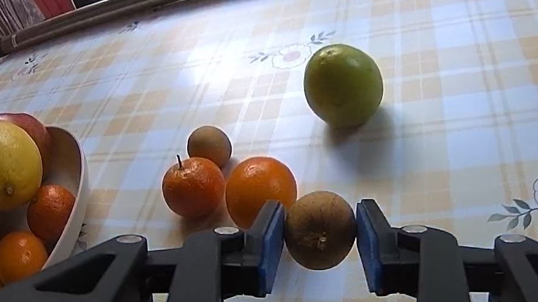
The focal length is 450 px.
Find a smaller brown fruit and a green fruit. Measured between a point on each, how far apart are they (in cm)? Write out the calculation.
Smaller brown fruit: pixel (209, 145), depth ≈ 25.9 cm
Green fruit: pixel (344, 85), depth ≈ 24.2 cm
Difference across the image ≈ 8.6 cm
Depth difference = 25.9 - 24.2 = 1.7 cm
Straight-line distance = √(difference across the image² + depth difference²) = √(8.6² + 1.7²) = 8.8 cm
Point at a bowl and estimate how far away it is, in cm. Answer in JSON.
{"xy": [68, 159], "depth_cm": 29.6}
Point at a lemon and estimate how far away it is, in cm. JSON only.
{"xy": [3, 165], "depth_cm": 21.9}
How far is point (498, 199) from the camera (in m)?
0.198
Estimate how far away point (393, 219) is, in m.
0.210
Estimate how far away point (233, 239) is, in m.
0.095
